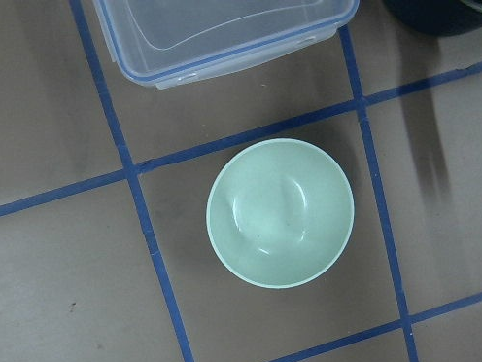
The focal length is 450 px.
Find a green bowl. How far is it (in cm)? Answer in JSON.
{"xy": [281, 199], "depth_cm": 45.1}
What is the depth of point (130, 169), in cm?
44.2
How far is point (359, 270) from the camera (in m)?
0.480
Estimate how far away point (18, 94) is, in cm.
42.1
